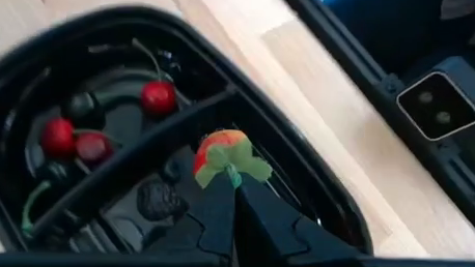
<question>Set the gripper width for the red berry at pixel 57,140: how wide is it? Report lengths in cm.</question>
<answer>2.0 cm</answer>
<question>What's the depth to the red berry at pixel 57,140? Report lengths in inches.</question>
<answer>8.4 in</answer>
